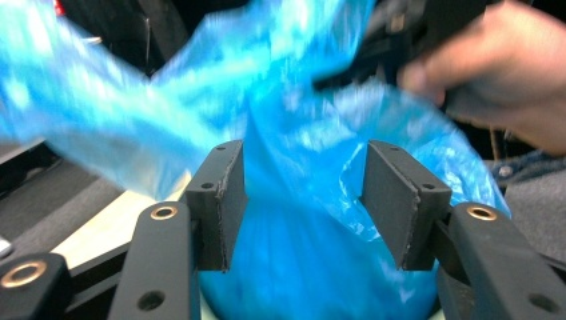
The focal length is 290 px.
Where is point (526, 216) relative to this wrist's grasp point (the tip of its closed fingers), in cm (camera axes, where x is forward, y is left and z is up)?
(101.1, -94.3, -21.3)

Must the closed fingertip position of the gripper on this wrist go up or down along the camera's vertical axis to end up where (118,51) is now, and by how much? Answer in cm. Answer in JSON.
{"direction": "up", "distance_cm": 82.4}

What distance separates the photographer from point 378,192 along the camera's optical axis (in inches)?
4.07

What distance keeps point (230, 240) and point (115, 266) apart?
31mm

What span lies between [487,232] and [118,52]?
2588mm

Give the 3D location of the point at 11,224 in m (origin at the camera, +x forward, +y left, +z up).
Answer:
(1.517, 1.433, -0.339)

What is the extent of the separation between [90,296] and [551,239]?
142.5 cm

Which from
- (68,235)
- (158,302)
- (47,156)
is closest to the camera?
(158,302)

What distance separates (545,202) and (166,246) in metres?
1.554

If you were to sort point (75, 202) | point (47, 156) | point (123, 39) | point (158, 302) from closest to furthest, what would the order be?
point (158, 302), point (75, 202), point (47, 156), point (123, 39)

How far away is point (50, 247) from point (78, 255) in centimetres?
121.7

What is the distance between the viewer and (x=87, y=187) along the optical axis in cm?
169.2

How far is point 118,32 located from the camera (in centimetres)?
206.3

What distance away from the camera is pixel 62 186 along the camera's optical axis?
5.681 ft

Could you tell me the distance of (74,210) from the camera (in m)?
1.546

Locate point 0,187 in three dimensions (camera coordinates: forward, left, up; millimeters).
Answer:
(1720, 1687, -161)

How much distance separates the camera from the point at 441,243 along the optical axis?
0.247ft

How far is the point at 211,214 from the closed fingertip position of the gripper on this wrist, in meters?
0.046

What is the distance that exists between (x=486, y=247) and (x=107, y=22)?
2.584 meters

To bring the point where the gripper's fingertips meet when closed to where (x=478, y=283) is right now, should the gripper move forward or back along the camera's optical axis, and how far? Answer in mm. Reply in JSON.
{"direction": "back", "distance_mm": 59}

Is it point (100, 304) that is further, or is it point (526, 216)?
point (526, 216)

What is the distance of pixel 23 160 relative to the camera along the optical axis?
181.0 cm

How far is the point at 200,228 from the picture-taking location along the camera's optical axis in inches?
3.10

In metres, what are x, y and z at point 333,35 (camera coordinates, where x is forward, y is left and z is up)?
(0.160, -0.028, 0.069)

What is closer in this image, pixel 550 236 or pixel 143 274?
pixel 143 274

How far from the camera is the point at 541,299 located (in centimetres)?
4.7
